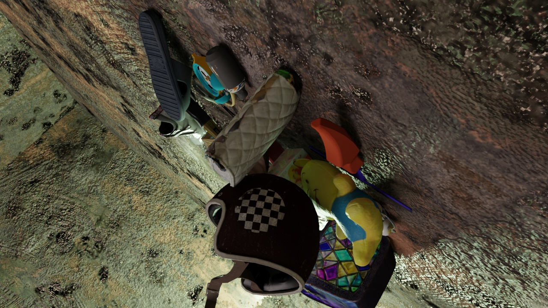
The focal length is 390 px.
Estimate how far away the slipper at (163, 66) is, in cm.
89.9
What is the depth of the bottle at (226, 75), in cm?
75.1
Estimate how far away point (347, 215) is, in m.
0.712
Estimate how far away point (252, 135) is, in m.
0.633
